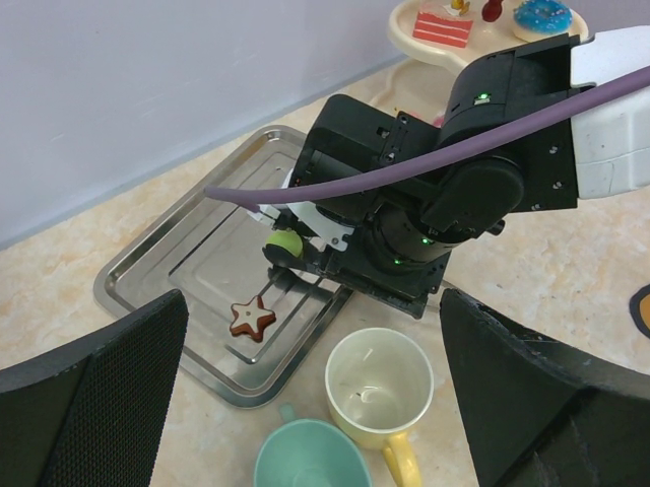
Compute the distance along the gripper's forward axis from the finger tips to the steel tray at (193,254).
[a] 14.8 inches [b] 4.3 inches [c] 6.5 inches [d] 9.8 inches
d
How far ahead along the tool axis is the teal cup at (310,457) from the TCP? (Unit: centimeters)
1.7 centimeters
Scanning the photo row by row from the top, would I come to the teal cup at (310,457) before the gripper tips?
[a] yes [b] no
b
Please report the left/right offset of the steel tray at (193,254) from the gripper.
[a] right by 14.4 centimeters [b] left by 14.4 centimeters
b
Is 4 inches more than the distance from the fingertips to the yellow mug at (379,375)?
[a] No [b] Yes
a
